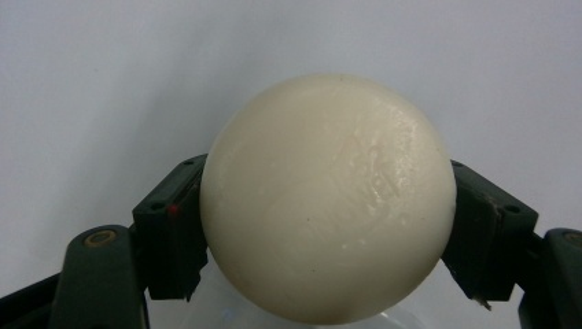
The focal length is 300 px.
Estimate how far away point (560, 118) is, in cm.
12.8
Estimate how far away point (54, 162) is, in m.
0.140
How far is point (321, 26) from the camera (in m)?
0.134
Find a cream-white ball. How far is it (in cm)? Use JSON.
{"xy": [330, 188], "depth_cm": 6.7}
